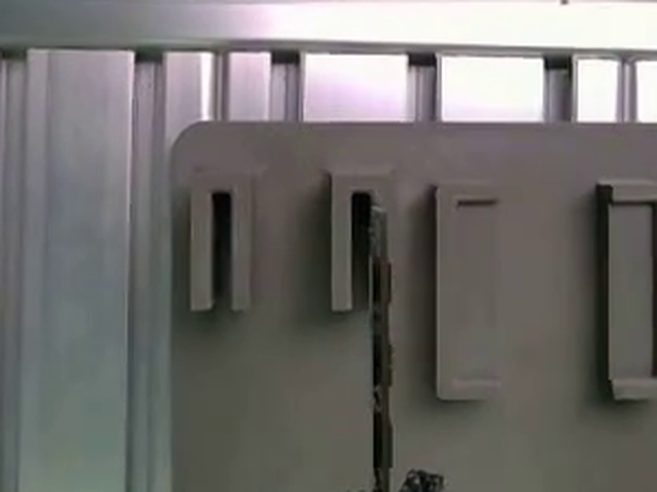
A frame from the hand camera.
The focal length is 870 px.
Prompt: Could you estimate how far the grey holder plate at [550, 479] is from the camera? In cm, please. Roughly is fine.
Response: 25 centimetres

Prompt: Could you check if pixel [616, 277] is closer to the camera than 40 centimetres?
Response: Yes

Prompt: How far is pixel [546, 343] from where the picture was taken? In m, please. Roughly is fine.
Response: 0.25 metres

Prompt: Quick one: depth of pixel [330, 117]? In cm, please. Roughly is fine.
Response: 25 centimetres

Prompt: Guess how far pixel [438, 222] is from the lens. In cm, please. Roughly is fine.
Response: 23 centimetres

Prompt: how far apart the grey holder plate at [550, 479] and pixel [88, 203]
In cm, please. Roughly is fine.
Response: 15 centimetres

